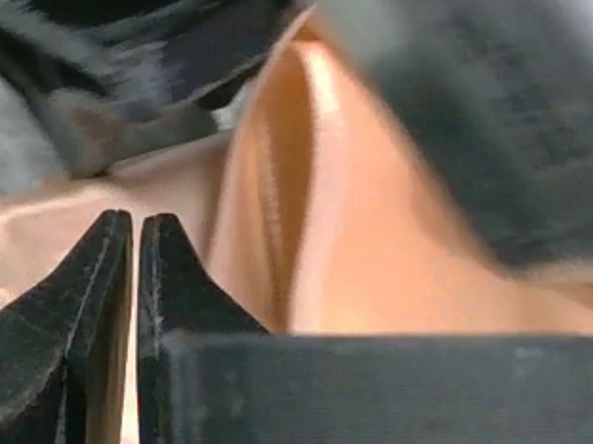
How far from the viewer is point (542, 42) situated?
0.056m

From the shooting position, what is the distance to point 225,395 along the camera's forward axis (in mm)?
34

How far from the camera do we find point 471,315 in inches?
8.42

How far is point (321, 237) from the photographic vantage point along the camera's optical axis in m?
0.197

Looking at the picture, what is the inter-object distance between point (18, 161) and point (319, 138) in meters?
0.077

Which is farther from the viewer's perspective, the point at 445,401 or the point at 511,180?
the point at 511,180

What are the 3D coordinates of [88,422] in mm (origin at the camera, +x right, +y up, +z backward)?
(-21, -20, -82)

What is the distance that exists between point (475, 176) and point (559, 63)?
0.045ft

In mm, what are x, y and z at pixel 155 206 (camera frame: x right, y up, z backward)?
(-34, 4, -194)

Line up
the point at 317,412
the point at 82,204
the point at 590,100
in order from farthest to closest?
the point at 82,204, the point at 590,100, the point at 317,412

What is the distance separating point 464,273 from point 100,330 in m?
0.139

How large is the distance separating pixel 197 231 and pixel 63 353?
0.375 feet

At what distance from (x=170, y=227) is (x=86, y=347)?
0.160ft

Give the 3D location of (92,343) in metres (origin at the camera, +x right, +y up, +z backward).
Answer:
(-0.022, -0.013, -0.089)

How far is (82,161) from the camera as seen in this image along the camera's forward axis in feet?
0.599

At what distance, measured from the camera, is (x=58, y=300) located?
0.323ft

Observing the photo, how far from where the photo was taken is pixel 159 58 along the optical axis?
3.49 inches

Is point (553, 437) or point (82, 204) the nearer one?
point (553, 437)

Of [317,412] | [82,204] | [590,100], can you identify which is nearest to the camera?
[317,412]

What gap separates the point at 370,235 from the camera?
8.21 inches

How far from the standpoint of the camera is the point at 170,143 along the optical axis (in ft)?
0.671

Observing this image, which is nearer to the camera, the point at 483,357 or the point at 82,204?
the point at 483,357
